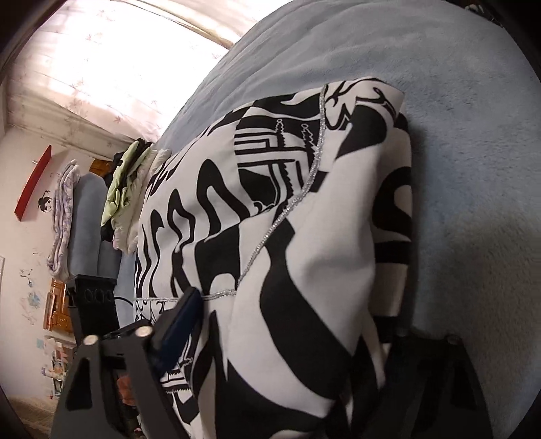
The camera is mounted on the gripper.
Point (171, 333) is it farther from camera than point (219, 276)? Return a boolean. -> false
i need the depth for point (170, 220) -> 14.7 centimetres
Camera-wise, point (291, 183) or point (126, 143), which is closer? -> point (291, 183)
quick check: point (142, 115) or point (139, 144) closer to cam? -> point (139, 144)
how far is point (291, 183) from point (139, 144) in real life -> 65.4 centimetres
